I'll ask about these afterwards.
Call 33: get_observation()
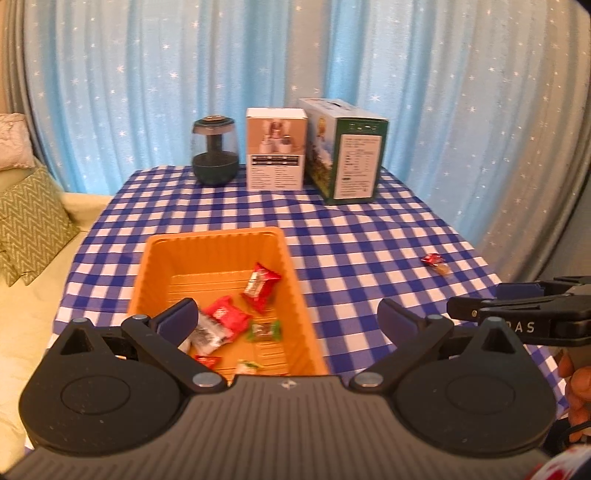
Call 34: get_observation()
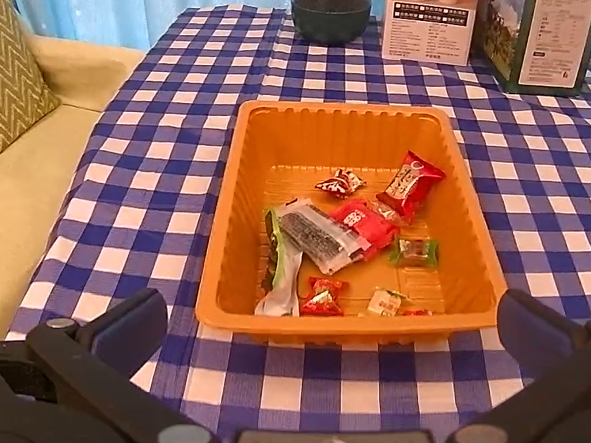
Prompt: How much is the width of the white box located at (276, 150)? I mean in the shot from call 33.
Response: Close to 132 mm.

